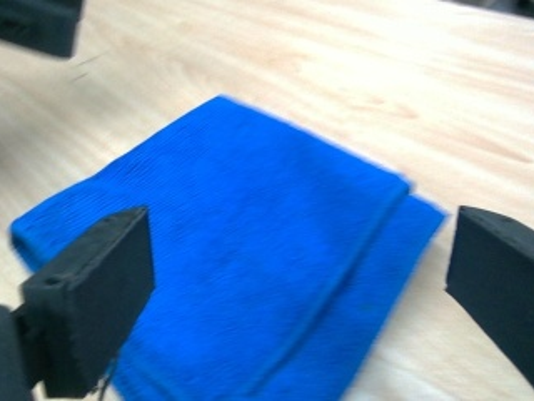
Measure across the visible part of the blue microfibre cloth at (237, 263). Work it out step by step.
Actual span ≈ 13.7 cm
Edge pixels: (124, 347), (372, 165)
Apparent span = √((372 − 124)² + (347 − 165)²) = 308 px
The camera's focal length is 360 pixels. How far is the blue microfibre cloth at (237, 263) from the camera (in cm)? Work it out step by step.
Distance = focal length × actual span ÷ apparent span = 360 × 13.7 ÷ 308 = 16.0 cm
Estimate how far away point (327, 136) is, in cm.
23.7
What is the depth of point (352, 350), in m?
0.139
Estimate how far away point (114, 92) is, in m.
0.288
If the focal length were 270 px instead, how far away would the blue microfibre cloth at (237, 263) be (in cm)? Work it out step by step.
Distance = focal length × actual span ÷ apparent span = 270 × 13.7 ÷ 308 = 12.0 cm
